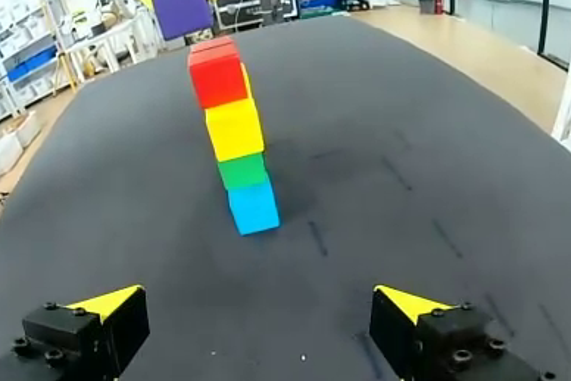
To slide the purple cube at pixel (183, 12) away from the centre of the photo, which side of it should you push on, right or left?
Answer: Right.
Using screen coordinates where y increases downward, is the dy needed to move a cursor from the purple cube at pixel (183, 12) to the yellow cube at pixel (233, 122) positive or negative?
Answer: Positive.
